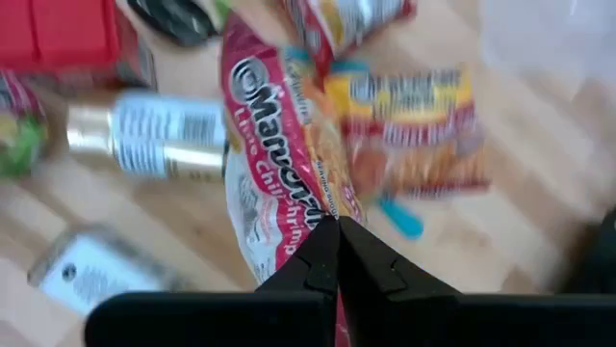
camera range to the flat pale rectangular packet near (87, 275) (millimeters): 201
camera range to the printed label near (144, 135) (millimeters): 198
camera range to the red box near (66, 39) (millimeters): 171
